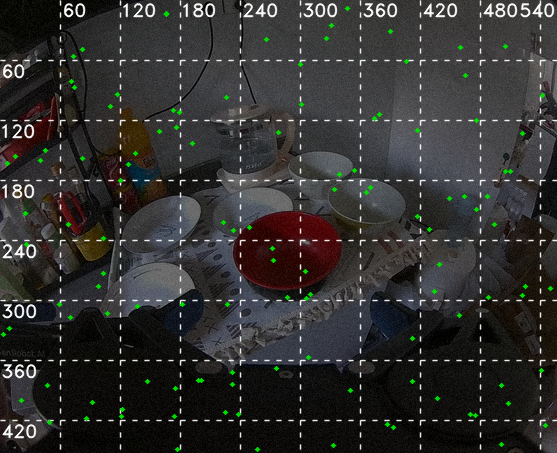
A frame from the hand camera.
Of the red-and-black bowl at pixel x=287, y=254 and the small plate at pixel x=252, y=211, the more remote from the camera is the small plate.
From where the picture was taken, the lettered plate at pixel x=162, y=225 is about 23.2 inches away.
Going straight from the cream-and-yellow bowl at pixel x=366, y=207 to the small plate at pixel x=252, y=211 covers 10.1 inches.
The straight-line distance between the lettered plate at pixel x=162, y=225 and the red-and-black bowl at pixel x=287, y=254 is 13.3 inches.
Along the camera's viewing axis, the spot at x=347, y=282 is 17.4 inches out.
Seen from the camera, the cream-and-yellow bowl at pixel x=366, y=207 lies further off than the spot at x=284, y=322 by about 6.3 inches.
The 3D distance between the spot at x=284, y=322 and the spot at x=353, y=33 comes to 37.3 inches.
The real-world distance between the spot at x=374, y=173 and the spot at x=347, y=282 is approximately 35.8 inches.
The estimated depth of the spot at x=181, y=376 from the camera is 2.0 inches.
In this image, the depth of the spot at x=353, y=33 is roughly 28.3 inches.
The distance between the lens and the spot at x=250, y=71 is 25.6 inches.
